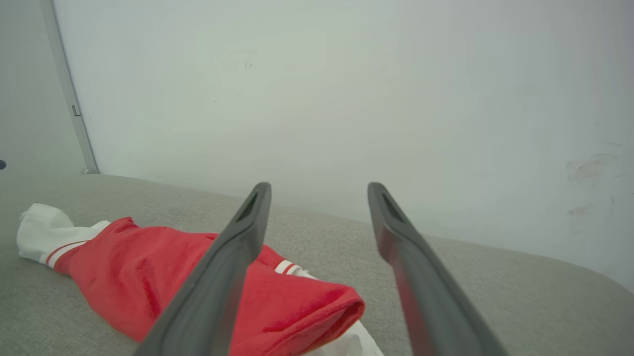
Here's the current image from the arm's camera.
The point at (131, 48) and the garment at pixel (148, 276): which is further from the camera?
Looks like the point at (131, 48).

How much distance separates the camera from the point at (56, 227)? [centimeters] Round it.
The depth is 28 cm.

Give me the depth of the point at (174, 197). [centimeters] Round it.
About 46 cm.

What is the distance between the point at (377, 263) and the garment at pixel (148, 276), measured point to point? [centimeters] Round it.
Roughly 25 cm.

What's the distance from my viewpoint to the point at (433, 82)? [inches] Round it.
Its depth is about 19 in.

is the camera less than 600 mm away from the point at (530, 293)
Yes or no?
Yes

